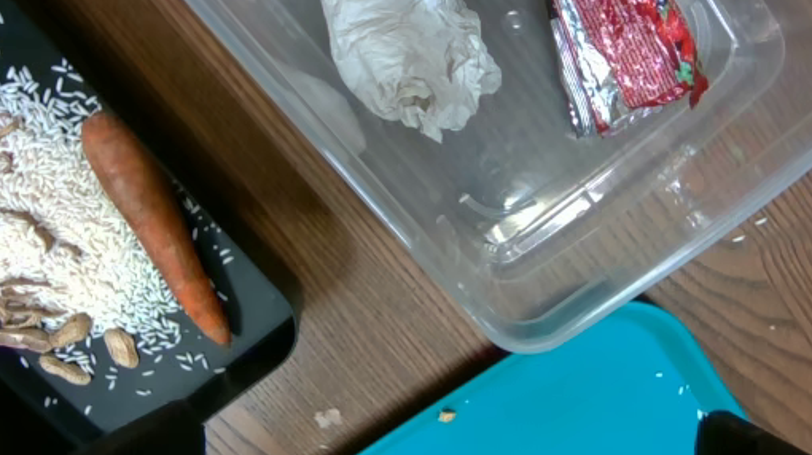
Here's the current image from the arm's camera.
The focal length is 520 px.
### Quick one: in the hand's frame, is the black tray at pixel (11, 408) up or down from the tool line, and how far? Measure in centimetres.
13.2 down

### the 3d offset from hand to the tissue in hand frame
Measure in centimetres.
1.5 to the left, 4.7 up and 15.3 forward

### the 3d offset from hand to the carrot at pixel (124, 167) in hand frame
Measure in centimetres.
14.8 to the left, 0.3 up and 15.5 forward

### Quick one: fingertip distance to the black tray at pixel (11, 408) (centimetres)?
31.2

